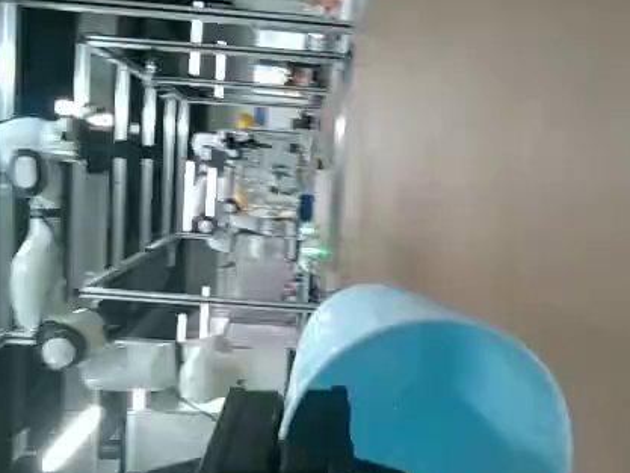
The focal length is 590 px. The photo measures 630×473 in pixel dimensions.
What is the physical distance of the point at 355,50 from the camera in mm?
1854

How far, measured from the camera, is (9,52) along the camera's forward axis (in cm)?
194.1

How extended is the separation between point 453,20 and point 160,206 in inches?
176.06

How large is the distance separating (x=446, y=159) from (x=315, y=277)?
113.70 inches

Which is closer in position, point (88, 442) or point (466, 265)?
point (466, 265)

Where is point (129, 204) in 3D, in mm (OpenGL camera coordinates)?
(-1503, 258, -4755)

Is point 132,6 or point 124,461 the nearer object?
point 132,6

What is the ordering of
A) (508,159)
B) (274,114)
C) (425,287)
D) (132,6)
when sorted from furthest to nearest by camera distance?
(274,114)
(132,6)
(425,287)
(508,159)

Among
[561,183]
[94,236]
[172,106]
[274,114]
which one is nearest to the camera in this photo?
[561,183]

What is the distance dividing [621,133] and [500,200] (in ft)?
0.534

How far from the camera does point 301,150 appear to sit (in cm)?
515.4

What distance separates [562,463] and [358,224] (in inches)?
49.93

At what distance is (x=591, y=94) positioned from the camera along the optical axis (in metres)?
0.310

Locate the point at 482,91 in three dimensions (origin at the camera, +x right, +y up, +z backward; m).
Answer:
(0.147, 0.127, -0.507)

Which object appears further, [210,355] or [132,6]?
[132,6]

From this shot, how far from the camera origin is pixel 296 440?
12.1 centimetres

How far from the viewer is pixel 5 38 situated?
75.67 inches

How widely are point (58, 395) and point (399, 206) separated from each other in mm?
5189

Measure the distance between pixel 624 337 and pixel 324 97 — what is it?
11.697 ft

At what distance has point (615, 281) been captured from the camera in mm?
273

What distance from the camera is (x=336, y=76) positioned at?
2884 millimetres

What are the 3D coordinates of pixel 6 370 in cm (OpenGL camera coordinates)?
(-234.8, -102.5, -446.9)

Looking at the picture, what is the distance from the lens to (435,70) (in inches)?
27.17
